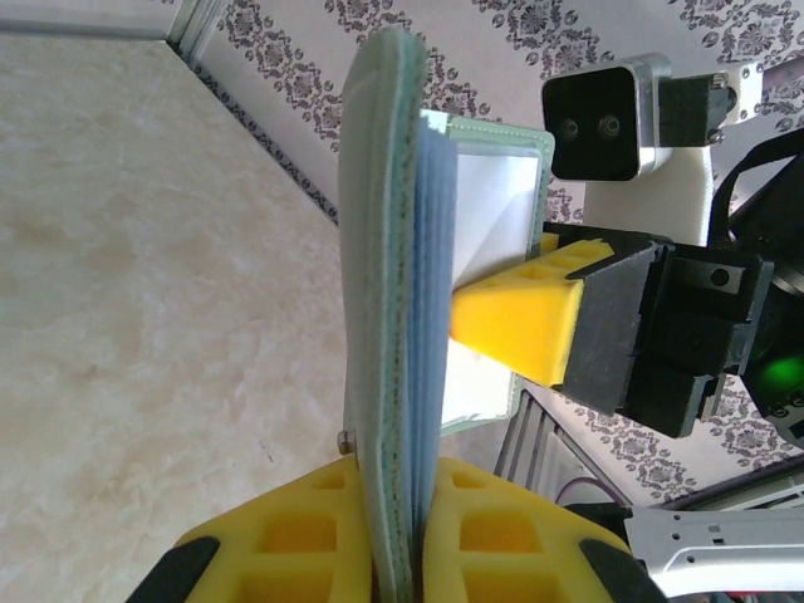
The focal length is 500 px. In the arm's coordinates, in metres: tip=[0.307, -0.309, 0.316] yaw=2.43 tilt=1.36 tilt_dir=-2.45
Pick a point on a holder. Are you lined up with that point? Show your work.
Holder: at (392, 289)
Spot straight below the gripper: below the picture
Gap right in the picture ≈ -0.032 m
Gap up in the picture ≈ -0.001 m
Picture right, in the arm's axes = (cos(yaw), sin(yaw)) = (cos(2.43), sin(2.43)) = (-0.757, 0.653)
Picture up, in the arm's axes = (-sin(yaw), cos(yaw)) = (-0.653, -0.757)
Move = gap right × picture right + gap up × picture up = -0.032 × (-0.757, 0.653) + (-0.001) × (-0.653, -0.757) = (0.025, -0.020) m
Target = tip + move = (0.307, -0.309) + (0.025, -0.020) = (0.332, -0.329) m
Distance to move = √(0.025² + (-0.020)²) = 0.032 m
Lined up (within 0.02 m)? 0.032 ≥ 0.02, so no
